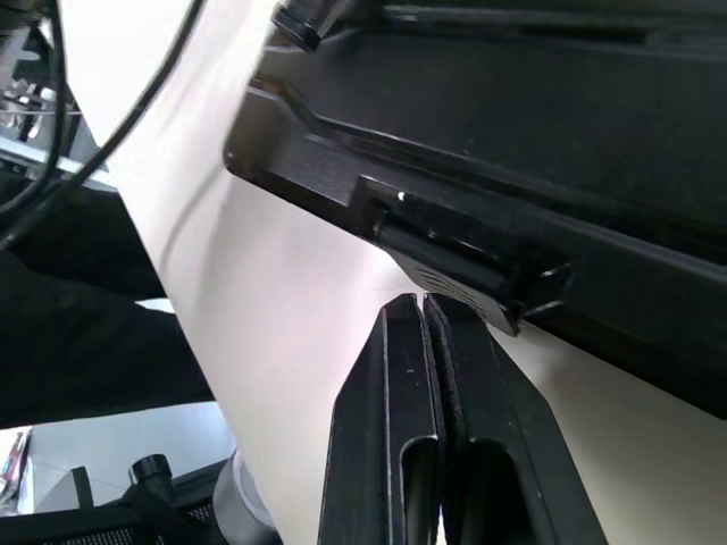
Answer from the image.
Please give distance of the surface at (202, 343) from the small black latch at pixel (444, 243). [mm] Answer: 136 millimeters
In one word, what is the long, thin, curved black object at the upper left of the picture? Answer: Cable
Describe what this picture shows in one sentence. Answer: A black robot gripper reaches toward the latch on a black plastic case lying on a white surface, with a cable and dark clothing visible at the left.
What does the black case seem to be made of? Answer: It seems to be made of hard plastic.
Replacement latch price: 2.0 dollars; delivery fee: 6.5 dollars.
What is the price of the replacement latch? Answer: 2.0 dollars
